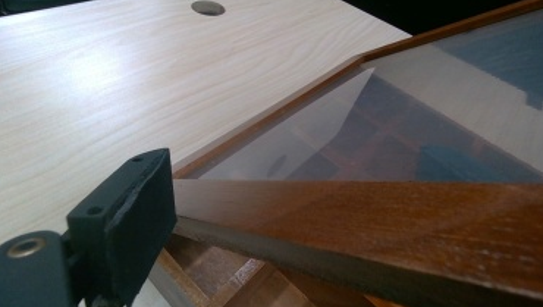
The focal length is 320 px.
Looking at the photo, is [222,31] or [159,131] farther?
[222,31]

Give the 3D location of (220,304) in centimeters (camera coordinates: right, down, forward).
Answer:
(-2.4, 7.1, 15.1)

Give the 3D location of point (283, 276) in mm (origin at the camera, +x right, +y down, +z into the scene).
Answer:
(8, 81, 212)

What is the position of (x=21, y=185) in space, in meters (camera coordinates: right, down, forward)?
(-0.178, 0.023, 0.221)

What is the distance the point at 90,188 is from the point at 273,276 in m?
0.147

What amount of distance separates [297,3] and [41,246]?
1.810 feet

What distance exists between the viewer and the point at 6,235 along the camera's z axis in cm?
19.7

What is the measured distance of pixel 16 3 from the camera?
2.648ft

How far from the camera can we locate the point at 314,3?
1.797ft

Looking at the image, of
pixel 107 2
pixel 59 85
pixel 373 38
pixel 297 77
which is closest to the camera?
pixel 59 85

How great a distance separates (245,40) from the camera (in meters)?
0.417

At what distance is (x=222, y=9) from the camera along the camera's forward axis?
0.466m

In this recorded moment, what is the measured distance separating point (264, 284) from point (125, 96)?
217 mm

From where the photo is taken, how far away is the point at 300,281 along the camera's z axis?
0.690ft

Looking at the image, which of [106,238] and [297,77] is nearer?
[106,238]

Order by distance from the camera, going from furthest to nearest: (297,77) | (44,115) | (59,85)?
(297,77) > (59,85) > (44,115)

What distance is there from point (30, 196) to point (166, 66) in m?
0.186

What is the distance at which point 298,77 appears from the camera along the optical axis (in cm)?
38.3

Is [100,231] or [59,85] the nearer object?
[100,231]

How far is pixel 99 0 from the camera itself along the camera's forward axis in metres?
0.414

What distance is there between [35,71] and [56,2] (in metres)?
0.753

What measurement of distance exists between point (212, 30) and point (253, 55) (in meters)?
0.072

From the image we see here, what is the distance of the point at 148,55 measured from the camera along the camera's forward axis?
353 mm
